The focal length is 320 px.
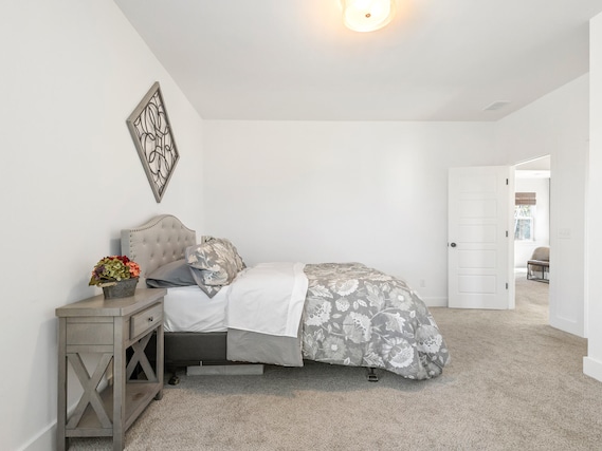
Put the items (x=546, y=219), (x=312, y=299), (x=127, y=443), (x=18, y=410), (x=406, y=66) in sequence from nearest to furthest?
(x=18, y=410) → (x=127, y=443) → (x=312, y=299) → (x=406, y=66) → (x=546, y=219)

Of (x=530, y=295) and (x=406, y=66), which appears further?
(x=530, y=295)

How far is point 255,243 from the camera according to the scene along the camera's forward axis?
4.75m

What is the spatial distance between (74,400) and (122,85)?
2102 mm

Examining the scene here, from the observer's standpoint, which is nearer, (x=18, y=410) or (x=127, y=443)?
(x=18, y=410)

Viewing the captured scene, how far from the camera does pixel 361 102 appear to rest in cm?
411

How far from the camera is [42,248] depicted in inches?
61.9

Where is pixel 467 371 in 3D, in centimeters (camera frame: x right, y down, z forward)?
(132, 116, 258)

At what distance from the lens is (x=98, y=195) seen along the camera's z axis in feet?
6.78

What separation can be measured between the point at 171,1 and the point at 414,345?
2.95 meters

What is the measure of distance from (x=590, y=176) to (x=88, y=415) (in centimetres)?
373

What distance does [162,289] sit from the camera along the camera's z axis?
6.90 feet

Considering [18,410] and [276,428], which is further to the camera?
[276,428]

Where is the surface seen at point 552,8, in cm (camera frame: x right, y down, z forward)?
(180, -155, 233)

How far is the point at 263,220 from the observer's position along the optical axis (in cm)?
478

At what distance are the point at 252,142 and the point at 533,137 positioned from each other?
12.3 feet

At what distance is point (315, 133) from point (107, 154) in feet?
10.4

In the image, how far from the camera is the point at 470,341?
10.7ft

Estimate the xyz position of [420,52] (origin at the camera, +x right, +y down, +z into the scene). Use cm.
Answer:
(107, -155, 290)

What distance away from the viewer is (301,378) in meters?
2.47

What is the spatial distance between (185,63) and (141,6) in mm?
805

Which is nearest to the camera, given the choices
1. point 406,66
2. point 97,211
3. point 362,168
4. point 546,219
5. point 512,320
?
point 97,211

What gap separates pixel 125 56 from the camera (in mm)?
2417
